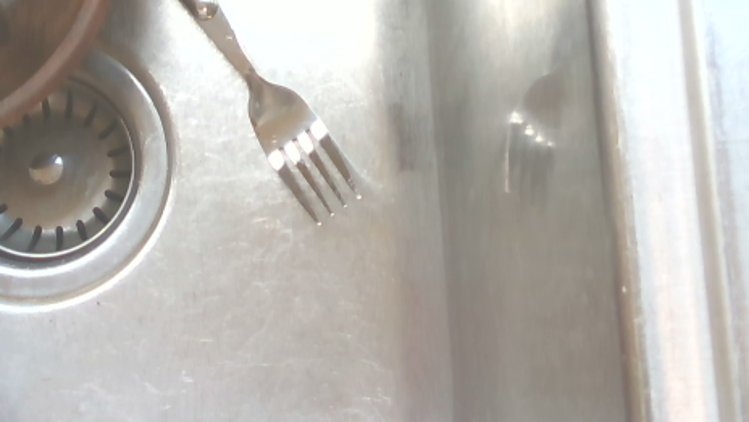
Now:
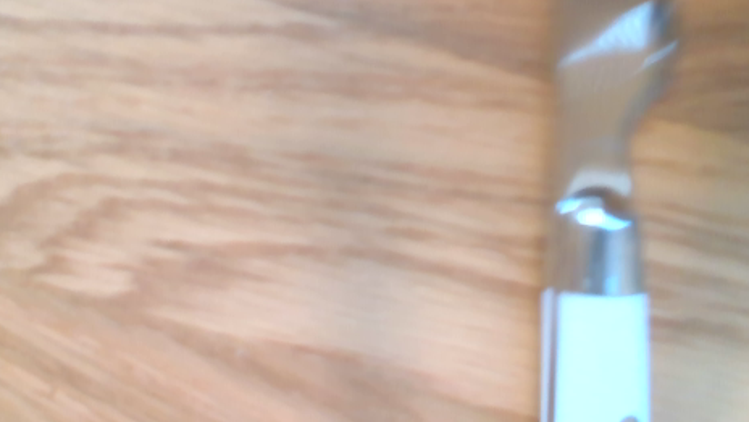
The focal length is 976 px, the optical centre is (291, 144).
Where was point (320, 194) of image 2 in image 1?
out of view
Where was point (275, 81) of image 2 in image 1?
out of view
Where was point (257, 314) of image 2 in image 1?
out of view
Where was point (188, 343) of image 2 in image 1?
out of view
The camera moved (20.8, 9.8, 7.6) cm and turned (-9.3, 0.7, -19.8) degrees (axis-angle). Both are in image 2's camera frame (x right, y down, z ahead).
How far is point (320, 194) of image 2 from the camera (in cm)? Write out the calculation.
In image 1: out of view, so can't triangulate
Depth ≈ 15.0 cm
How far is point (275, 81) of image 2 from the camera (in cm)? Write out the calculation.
In image 1: out of view, so can't triangulate
Depth ≈ 14.9 cm
